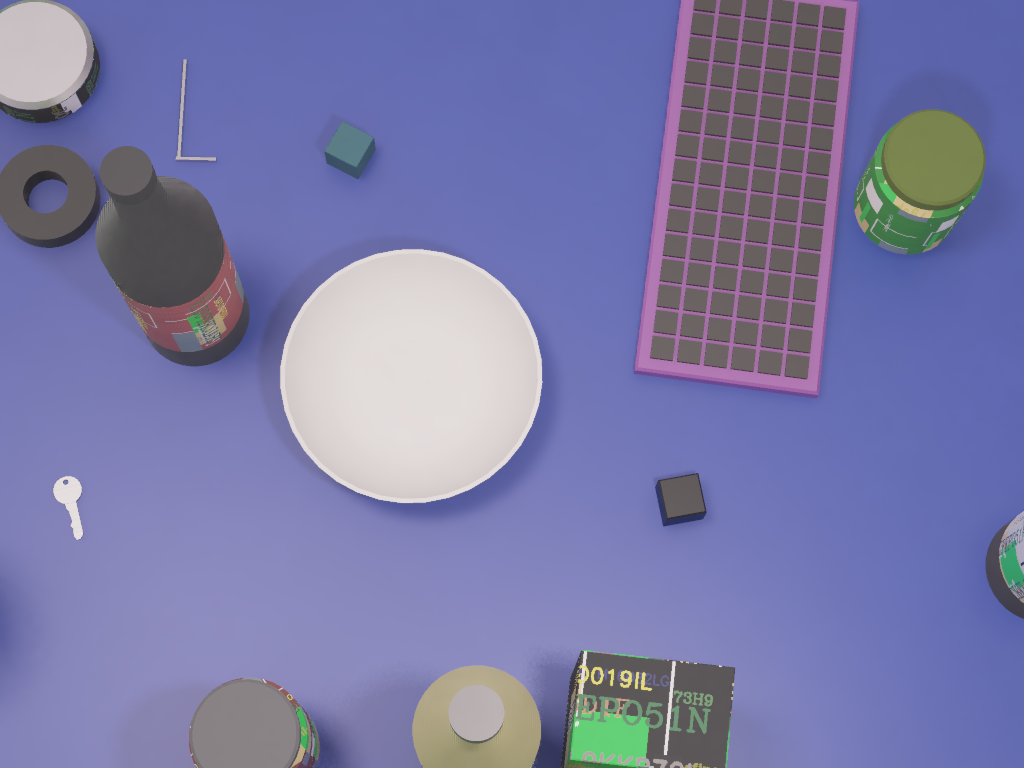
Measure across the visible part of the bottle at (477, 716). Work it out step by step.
Physical span ≈ 7.3 cm
Endpoints: (414, 716), (539, 716)
Span in the image = 539 - 414 = 125 px
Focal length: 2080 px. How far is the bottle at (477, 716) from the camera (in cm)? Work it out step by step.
Distance = focal length * physical span / span in the image = 2080 * 7.3 / 125 = 121.5 cm
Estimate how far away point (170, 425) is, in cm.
145.9
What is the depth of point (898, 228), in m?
1.445
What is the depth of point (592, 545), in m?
1.443
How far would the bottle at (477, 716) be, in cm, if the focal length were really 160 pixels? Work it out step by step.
Distance = focal length * physical span / span in the image = 160 * 7.3 / 125 = 9.3 cm
